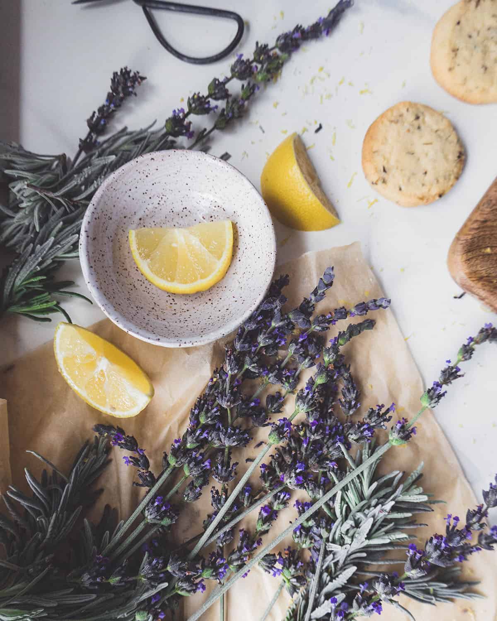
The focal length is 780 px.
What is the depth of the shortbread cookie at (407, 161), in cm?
45.9
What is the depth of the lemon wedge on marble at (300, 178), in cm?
45.3
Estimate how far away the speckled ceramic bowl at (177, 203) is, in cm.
44.0
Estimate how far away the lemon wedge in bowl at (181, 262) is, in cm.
43.8
